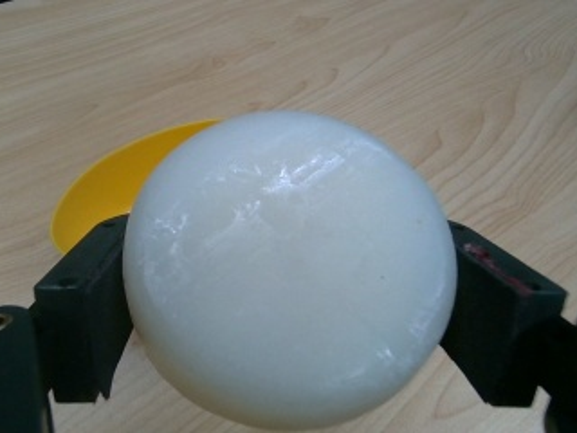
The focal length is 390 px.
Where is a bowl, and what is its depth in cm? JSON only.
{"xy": [112, 184], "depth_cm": 19.6}
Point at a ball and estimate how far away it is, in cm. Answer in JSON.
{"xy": [287, 266], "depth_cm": 6.8}
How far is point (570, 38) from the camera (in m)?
0.368
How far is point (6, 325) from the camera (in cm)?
6.3
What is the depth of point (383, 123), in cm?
29.3
